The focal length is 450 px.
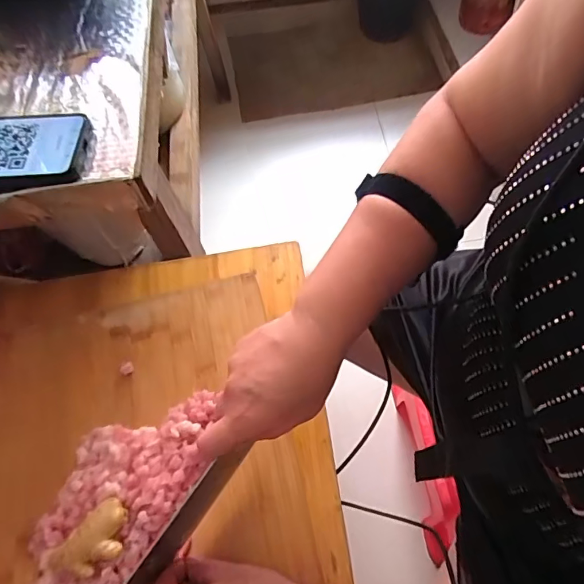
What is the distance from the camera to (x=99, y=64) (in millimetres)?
487

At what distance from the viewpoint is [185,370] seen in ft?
1.654

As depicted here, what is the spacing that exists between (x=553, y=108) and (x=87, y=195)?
37.6cm

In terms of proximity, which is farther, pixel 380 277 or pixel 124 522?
pixel 124 522

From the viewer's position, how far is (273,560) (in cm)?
41.5

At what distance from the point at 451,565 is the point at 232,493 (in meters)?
0.271

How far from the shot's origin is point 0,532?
0.473 m

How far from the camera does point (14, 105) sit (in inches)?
18.74

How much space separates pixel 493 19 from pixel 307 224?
1.043m

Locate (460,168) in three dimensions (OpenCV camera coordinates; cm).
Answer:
(13.3, -9.7, 33.8)

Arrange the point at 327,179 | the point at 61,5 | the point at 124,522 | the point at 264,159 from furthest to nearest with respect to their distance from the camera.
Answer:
the point at 327,179 → the point at 264,159 → the point at 61,5 → the point at 124,522

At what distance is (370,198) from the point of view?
1.130 feet

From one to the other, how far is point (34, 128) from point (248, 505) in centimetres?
39.7

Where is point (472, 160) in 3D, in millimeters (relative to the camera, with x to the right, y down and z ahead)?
(143, -103, 336)

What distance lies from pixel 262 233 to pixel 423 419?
2.991 feet

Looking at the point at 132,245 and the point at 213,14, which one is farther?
the point at 213,14

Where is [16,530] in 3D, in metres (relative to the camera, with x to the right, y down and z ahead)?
(-0.257, 0.226, 0.472)

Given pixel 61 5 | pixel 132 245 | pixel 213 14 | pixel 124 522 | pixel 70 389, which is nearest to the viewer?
pixel 124 522

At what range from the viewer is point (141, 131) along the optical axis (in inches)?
17.29

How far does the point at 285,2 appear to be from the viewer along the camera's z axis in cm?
186.3

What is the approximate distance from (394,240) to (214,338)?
268 millimetres

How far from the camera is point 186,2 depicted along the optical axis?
109.8 cm
